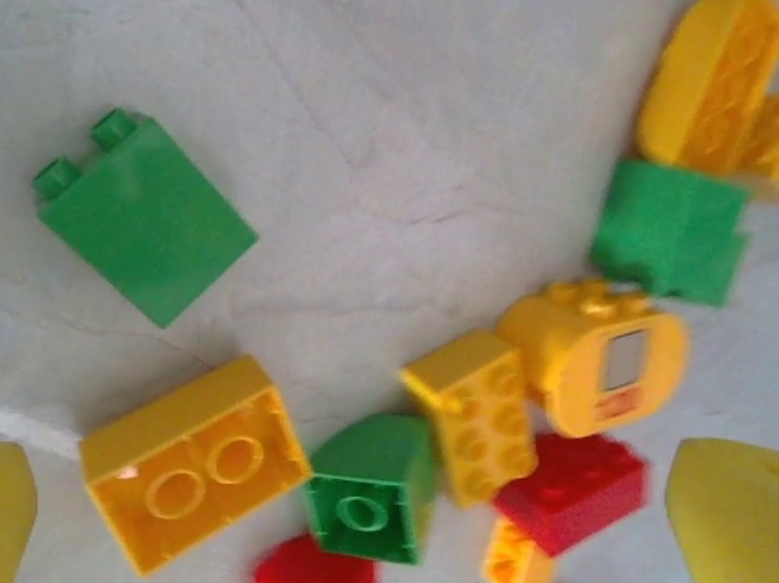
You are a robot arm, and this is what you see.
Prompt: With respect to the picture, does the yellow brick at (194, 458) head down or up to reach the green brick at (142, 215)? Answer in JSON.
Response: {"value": "up"}

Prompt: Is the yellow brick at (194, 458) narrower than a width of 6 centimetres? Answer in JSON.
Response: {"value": true}

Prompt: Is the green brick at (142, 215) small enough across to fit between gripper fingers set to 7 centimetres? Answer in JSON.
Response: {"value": true}

